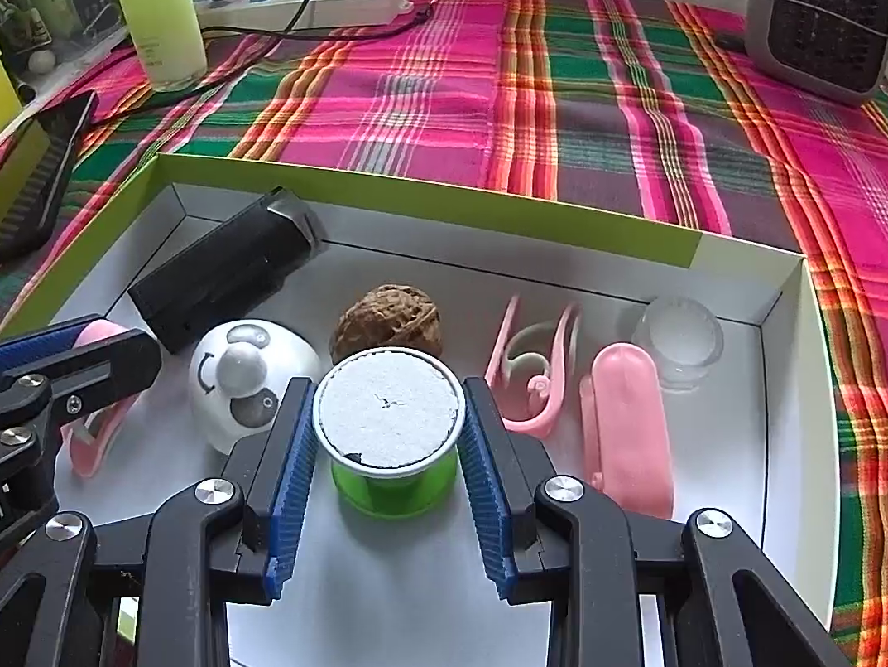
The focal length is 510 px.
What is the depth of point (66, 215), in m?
0.237
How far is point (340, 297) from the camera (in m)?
0.173
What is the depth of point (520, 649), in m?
0.092
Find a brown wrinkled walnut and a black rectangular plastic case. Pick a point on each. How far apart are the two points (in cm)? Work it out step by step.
Brown wrinkled walnut: pixel (386, 320), depth ≈ 13.1 cm
Black rectangular plastic case: pixel (221, 274), depth ≈ 15.6 cm
Difference across the image ≈ 5.3 cm
Depth difference = 15.6 - 13.1 = 2.5 cm
Distance = sqrt(difference across the image^2 + depth difference^2) = sqrt(5.3^2 + 2.5^2) = 5.9 cm
